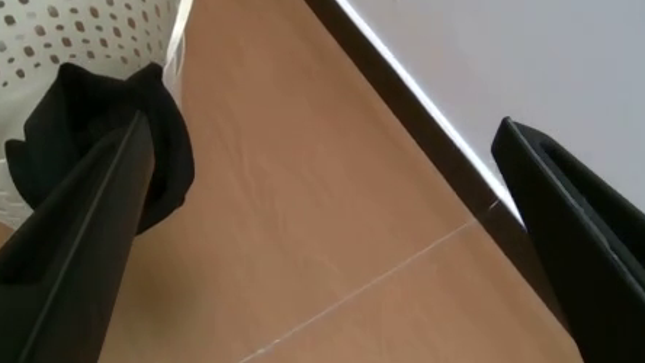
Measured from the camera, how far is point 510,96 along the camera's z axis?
2.119ft

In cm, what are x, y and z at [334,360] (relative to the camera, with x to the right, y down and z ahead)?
(1.7, 26.1, 69.9)

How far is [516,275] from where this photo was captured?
78.9 centimetres

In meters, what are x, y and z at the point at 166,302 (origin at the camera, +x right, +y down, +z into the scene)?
(-0.237, 0.183, 0.702)

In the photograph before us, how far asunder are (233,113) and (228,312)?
0.36m

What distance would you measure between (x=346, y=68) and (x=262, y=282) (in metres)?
0.46

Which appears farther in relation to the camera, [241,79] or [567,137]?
[241,79]

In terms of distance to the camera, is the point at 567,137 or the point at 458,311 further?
the point at 458,311

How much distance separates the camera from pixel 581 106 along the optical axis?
1.847 feet

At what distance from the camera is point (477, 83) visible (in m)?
0.69

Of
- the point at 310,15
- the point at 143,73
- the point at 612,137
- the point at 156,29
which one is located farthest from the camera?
the point at 310,15

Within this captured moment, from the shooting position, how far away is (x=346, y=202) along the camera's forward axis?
2.664 feet

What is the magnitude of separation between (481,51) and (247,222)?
1.446ft

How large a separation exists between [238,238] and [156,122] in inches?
13.41

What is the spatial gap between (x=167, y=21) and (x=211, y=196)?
0.973 ft

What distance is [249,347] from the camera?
2.266ft

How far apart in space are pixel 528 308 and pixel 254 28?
0.73m

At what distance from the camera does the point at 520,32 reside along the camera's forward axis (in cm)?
58.6

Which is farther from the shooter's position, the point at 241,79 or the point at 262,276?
the point at 241,79

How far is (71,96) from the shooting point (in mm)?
460

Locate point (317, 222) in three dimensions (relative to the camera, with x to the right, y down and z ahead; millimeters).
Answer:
(-9, 68, 789)

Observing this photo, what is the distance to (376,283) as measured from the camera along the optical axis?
2.486 ft

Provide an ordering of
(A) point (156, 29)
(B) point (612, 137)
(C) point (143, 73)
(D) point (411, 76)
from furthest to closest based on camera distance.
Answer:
(D) point (411, 76)
(A) point (156, 29)
(B) point (612, 137)
(C) point (143, 73)
